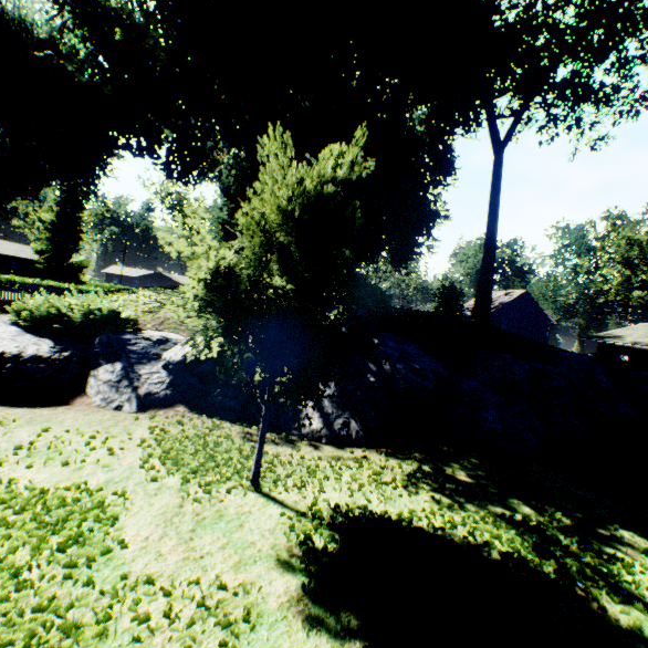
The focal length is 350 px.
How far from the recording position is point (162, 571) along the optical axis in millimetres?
3560

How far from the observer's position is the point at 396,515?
5016 mm

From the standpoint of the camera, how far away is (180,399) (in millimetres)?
8300

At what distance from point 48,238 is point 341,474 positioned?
71.8 meters

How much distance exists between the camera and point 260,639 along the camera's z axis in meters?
3.00

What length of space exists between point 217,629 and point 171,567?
0.86m

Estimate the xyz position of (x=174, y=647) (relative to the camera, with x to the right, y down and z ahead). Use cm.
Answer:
(-116, 251, 284)

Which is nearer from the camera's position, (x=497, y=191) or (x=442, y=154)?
(x=497, y=191)

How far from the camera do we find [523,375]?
9916 millimetres

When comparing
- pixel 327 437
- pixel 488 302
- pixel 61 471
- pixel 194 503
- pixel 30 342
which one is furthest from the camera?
pixel 488 302

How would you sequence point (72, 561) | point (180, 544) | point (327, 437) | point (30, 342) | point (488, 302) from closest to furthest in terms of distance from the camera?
point (72, 561)
point (180, 544)
point (327, 437)
point (30, 342)
point (488, 302)

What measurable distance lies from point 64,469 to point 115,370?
328cm

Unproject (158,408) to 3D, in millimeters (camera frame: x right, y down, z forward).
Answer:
(-3630, 1853, 7906)

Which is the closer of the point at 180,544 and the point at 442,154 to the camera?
the point at 180,544

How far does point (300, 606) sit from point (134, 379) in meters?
6.35

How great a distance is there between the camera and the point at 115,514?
426 cm

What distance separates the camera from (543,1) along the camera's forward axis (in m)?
15.1

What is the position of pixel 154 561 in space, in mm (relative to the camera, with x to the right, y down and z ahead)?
(-1711, 2393, 3671)

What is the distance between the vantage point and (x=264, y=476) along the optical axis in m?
5.67

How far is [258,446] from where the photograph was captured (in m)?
5.22

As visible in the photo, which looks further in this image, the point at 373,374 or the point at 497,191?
the point at 497,191

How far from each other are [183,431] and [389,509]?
4.04 m

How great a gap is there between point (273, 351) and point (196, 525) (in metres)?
2.25
